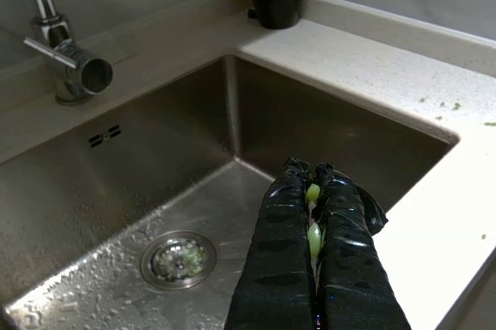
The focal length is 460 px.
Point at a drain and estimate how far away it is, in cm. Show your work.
Location: (179, 253)
Edges: (141, 260), (215, 260)
Size in the image = 215 - 141 = 74 px
Actual size: about 11.5 cm
Distance from the camera = focal length * actual size / size in the image = 460 * 11.5 / 74 = 71.5 cm
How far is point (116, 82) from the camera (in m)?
0.670
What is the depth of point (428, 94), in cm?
60.9
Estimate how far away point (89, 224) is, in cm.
69.0
